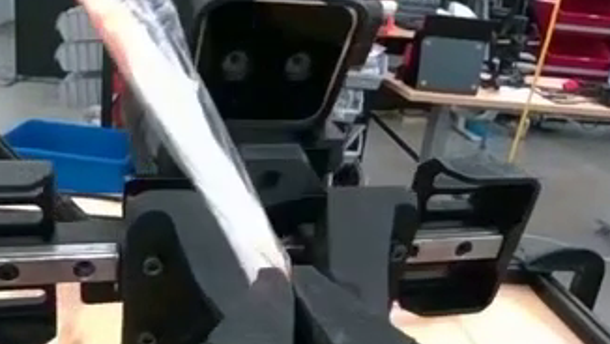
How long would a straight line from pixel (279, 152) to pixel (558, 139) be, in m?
about 5.10 metres
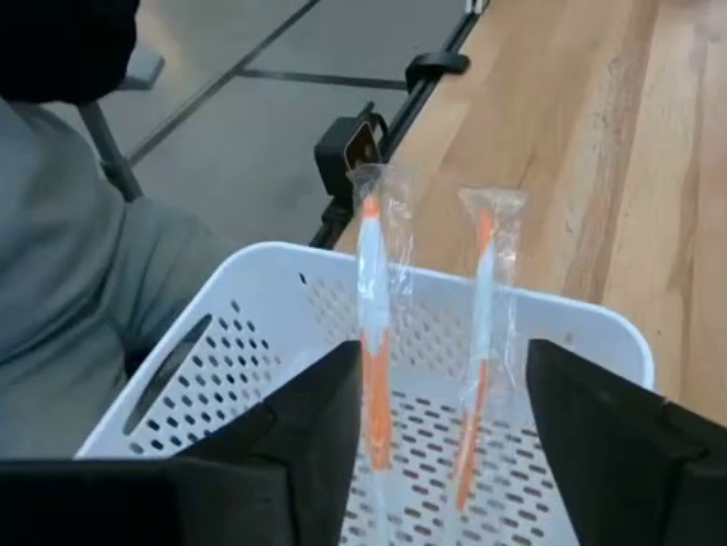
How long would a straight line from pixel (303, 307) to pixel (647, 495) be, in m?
about 0.22 metres
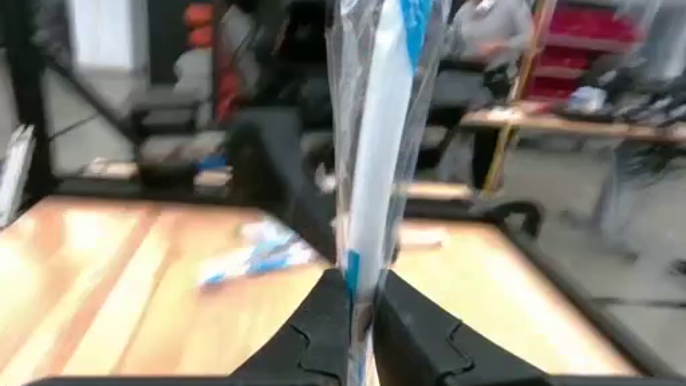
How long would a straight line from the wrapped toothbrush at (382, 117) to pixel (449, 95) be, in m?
about 0.16 metres
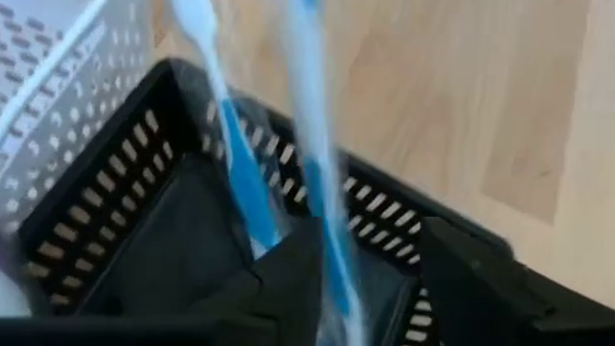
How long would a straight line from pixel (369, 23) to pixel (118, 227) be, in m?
about 0.17 metres
